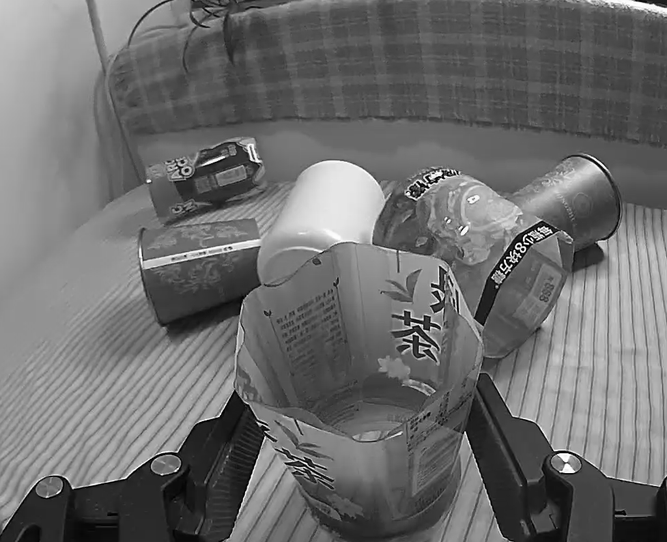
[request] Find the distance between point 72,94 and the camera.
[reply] 0.47 m
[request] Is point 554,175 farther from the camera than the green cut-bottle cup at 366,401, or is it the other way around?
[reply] Point 554,175
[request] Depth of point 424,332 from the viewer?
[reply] 0.12 m
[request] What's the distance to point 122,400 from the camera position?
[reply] 0.24 m
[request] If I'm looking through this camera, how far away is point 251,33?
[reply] 0.39 m
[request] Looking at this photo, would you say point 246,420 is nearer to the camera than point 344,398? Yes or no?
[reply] Yes
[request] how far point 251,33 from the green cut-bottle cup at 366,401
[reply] 0.40 m
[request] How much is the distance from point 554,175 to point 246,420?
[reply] 0.26 m
